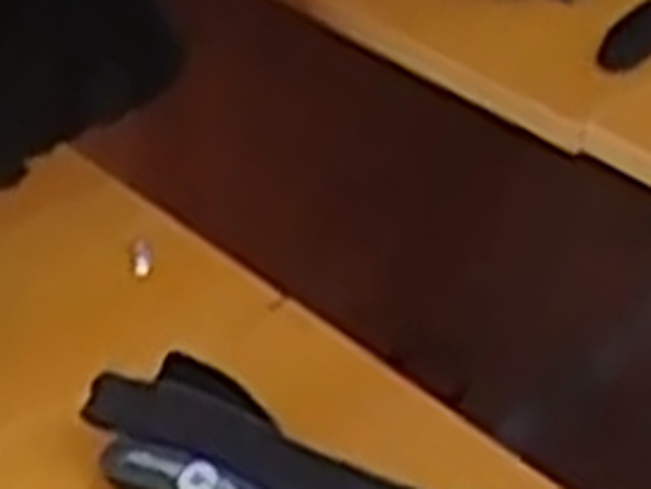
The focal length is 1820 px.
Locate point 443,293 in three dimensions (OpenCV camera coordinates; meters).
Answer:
(0.084, 0.035, 1.307)

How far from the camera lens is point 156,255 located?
744mm

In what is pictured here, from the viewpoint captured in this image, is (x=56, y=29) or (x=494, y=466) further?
(x=56, y=29)

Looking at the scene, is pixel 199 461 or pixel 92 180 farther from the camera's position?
pixel 92 180

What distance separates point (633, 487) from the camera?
1.388 meters

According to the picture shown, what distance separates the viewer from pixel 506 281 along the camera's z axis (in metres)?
1.258

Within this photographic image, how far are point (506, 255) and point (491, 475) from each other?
1.863 feet

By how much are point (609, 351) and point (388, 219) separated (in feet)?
0.574

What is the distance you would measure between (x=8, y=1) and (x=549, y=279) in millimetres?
585

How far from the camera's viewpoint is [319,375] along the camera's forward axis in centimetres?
71.0

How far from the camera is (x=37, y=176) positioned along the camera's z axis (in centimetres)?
78.0

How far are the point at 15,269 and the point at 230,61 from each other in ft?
1.718

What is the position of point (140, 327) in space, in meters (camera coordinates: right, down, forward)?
(-0.072, 0.032, 0.702)

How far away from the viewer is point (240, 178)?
129.9 cm

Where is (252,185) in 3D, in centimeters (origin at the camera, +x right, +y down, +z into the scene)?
(-5.2, -4.2, 130.0)

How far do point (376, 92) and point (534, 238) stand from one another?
0.148m

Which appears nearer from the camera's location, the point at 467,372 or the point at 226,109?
the point at 226,109

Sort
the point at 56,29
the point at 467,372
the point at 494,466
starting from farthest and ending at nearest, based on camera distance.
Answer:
the point at 467,372 → the point at 56,29 → the point at 494,466

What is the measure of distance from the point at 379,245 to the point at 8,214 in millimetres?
573

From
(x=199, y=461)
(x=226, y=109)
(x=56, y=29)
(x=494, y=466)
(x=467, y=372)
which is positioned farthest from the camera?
(x=467, y=372)

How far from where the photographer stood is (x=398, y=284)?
132.5cm

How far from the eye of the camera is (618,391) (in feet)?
4.280

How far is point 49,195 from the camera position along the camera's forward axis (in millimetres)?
770
